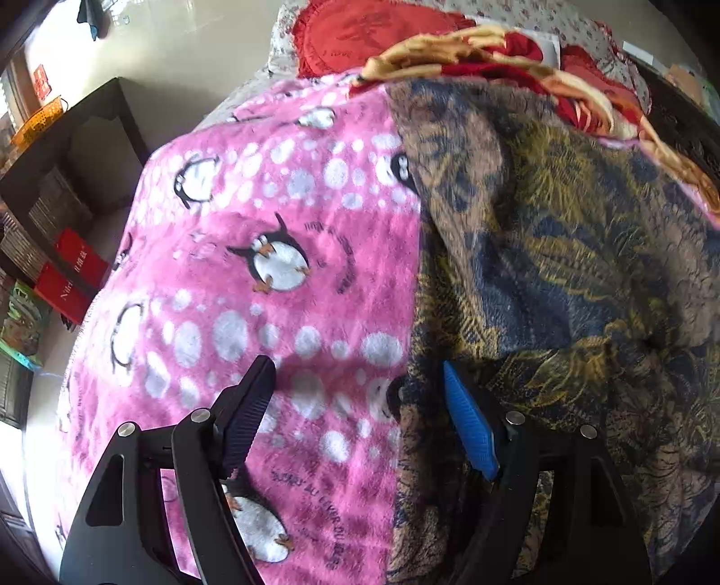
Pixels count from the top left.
1. Distance of pixel (522,189) from the lens? Reply in plain English.
Approximately 13.0 cm.
2. If I'm looking through this camera, how far away is pixel (383,84)? Reply in plain English.
Pixel (383,84) sits about 20.4 cm away.
3. I'd like to know which is nearer the camera: pixel (297,479) or pixel (184,145). Reply in plain English.
The closer one is pixel (297,479).
4. What depth does the camera see pixel (311,167) at? Reply in plain English.
I'd say 16.9 cm.
5. How much distance separates the camera from pixel (147,306)? Reply in plain English.
Somewhere near 13.0 cm.
6. the depth at pixel (253,249)? Reply in plain English.
Around 15.0 cm.
